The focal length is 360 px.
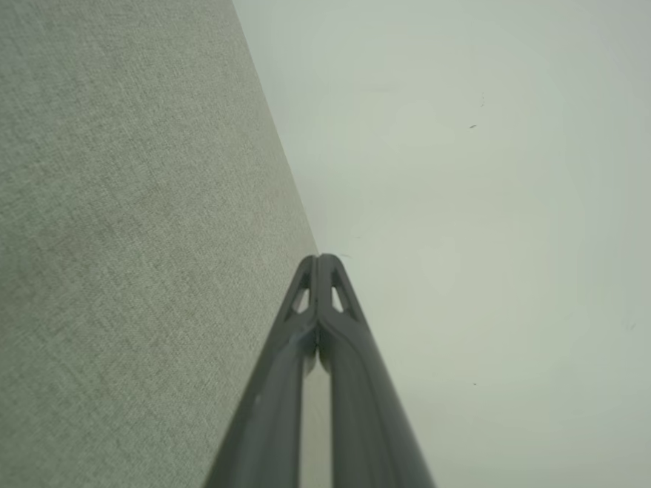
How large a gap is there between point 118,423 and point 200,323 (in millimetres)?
71

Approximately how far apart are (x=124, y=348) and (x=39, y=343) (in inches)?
1.45

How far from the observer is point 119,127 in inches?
6.96

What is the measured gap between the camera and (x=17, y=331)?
0.12 metres

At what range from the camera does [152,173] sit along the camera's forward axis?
0.19 meters

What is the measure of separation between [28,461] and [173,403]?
0.07 m

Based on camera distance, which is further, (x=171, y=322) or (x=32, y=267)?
(x=171, y=322)

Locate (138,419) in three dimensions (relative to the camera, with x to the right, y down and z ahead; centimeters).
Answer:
(-8.5, 8.0, 15.4)

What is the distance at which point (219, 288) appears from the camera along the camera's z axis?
23.0cm

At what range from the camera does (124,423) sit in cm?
14.7

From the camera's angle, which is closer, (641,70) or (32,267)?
(32,267)

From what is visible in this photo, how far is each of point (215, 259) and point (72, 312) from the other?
0.335ft

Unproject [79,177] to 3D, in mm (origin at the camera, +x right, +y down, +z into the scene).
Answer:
(-106, -29, 149)

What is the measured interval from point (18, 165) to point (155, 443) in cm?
13.3

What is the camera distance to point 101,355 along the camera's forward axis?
5.63 inches

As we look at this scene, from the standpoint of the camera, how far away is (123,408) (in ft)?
0.49

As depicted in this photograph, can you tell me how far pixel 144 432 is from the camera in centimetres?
15.5

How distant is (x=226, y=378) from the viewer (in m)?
0.22

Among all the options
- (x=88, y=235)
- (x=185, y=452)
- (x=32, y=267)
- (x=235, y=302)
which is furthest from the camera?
(x=235, y=302)

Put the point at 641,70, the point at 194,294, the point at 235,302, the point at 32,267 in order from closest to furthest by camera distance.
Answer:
the point at 32,267 < the point at 194,294 < the point at 235,302 < the point at 641,70

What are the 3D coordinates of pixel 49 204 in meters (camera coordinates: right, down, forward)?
(-0.108, -0.016, 0.134)

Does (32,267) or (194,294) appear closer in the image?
(32,267)

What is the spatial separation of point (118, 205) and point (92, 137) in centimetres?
3.3
